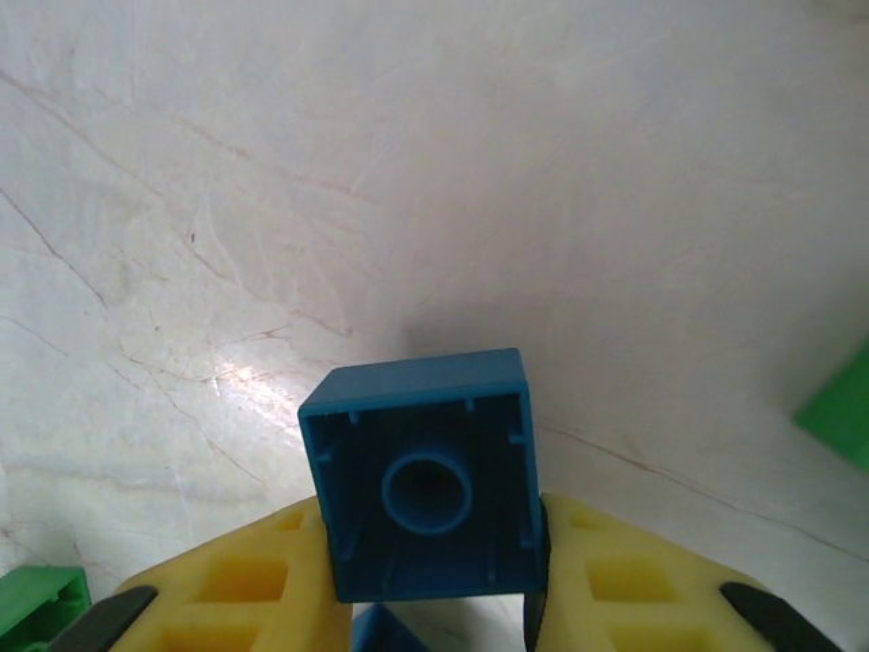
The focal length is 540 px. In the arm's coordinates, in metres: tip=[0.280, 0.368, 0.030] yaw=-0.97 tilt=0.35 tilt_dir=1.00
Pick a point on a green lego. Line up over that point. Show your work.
Green lego: at (839, 408)
Going straight down, the gripper lands at: (436, 529)
Gap right in the picture ≈ 0.066 m
Gap up in the picture ≈ 0.022 m
Picture right, in the arm's axes = (cos(yaw), sin(yaw)) = (cos(-0.97), sin(-0.97)) = (0.565, -0.825)
Picture up, in the arm's axes = (-sin(yaw), cos(yaw)) = (0.825, 0.565)
Move = gap right * picture right + gap up * picture up = 0.066 * (0.565, -0.825) + 0.022 * (0.825, 0.565) = (0.055, -0.042) m
Target = tip + move = (0.280, 0.368) + (0.055, -0.042) = (0.335, 0.326) m
Length of the move = sqrt(0.055^2 + (-0.042)^2) = 0.069 m
Lined up to begin with (within 0.02 m)? 0.069 >= 0.02, so no
